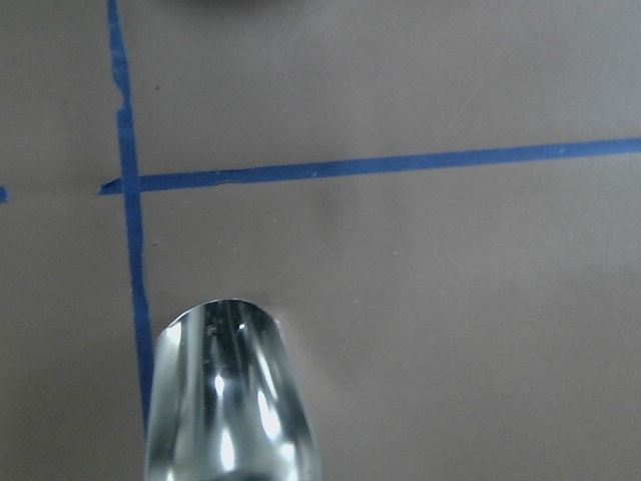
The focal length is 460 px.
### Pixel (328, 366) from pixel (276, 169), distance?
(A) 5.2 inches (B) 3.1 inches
A

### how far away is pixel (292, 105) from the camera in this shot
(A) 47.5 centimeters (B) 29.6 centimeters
B

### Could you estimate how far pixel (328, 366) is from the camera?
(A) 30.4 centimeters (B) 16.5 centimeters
A

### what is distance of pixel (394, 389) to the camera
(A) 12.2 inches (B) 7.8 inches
A

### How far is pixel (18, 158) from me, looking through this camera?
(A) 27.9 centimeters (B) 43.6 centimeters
A

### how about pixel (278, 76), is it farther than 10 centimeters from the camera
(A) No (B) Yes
B

